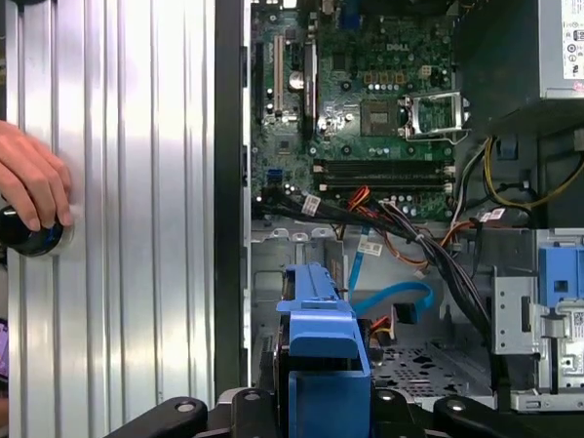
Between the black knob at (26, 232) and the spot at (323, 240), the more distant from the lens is the black knob at (26, 232).
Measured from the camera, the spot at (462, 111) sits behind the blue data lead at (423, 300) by 14.3 centimeters.
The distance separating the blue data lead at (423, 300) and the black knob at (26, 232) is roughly 39.8 centimeters.
